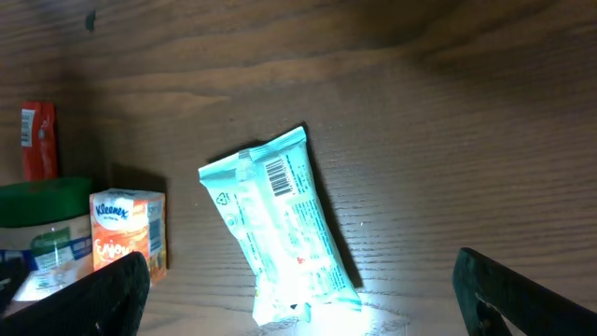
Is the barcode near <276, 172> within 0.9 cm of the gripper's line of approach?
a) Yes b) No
b
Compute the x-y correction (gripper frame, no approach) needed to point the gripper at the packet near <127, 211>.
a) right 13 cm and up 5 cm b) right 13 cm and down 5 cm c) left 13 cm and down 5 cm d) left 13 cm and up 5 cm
c
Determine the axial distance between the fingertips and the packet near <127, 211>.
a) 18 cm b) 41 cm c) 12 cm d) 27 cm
c
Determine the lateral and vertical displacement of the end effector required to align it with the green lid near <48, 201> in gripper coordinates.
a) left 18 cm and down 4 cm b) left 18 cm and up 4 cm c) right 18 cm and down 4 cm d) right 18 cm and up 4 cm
a
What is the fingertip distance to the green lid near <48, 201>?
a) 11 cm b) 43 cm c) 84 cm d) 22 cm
d
